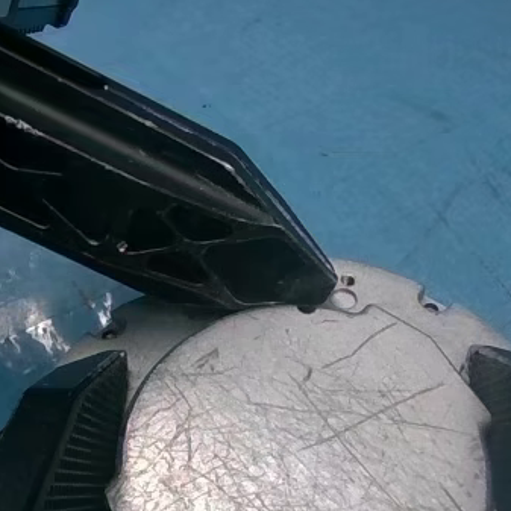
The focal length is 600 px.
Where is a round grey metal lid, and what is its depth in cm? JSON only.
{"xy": [299, 496], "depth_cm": 8.5}
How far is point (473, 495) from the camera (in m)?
0.086
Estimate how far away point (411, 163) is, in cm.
20.7
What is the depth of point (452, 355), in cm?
10.6
